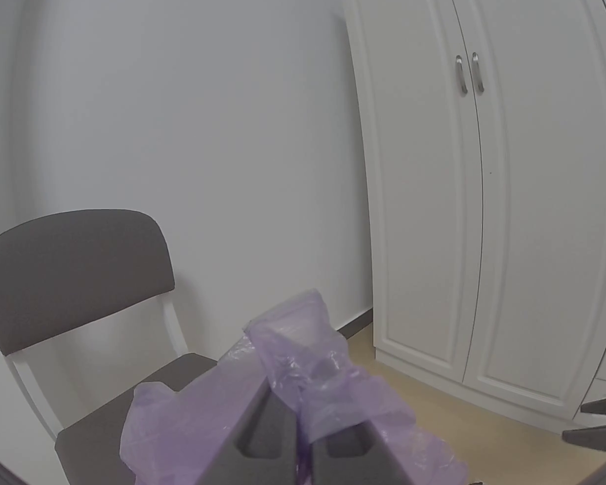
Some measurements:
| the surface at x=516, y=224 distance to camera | 54 cm |
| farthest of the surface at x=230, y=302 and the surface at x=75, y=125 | The surface at x=230, y=302 |
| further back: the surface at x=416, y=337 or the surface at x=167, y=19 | The surface at x=416, y=337 |
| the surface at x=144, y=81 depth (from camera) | 58 cm |
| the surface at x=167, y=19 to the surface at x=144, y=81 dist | 24 cm |
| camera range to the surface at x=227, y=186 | 79 cm |
